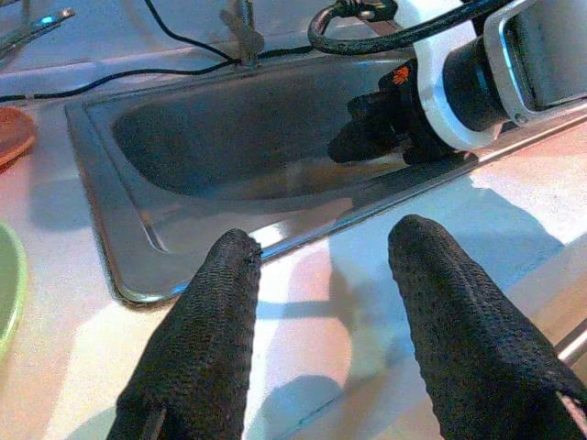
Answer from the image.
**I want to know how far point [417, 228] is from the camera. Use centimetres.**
9.2

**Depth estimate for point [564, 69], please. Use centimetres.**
15.4

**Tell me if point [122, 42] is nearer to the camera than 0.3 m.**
nope

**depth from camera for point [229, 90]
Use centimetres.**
49.3

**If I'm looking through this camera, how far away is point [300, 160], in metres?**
0.592

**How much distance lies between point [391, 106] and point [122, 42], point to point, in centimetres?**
42.2

